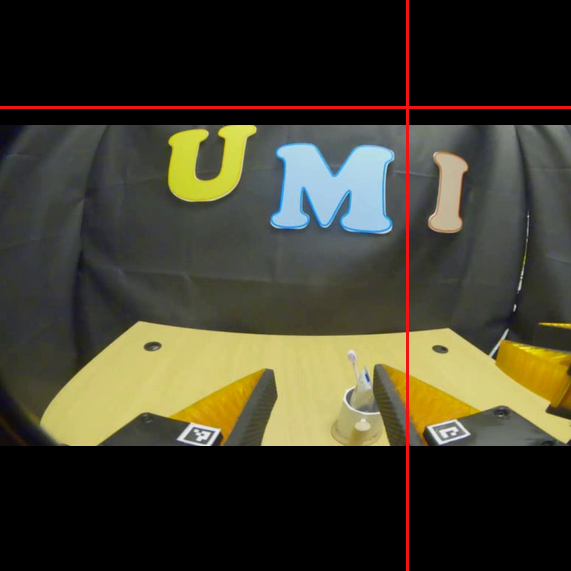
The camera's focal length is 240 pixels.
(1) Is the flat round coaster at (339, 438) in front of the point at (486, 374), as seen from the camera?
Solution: yep
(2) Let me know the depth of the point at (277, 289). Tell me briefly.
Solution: About 0.757 meters from the camera.
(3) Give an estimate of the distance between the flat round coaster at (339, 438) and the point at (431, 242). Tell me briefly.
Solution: Around 0.707 meters.
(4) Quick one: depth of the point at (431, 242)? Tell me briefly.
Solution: About 0.663 meters from the camera.
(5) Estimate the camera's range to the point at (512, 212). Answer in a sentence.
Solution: The point at (512, 212) sits about 0.560 meters away.
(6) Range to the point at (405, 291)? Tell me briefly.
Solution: Depth: 0.736 meters.
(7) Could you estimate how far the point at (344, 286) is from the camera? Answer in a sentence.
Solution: That's 0.745 meters.
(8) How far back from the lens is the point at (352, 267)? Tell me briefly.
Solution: Roughly 0.726 meters from the viewpoint.
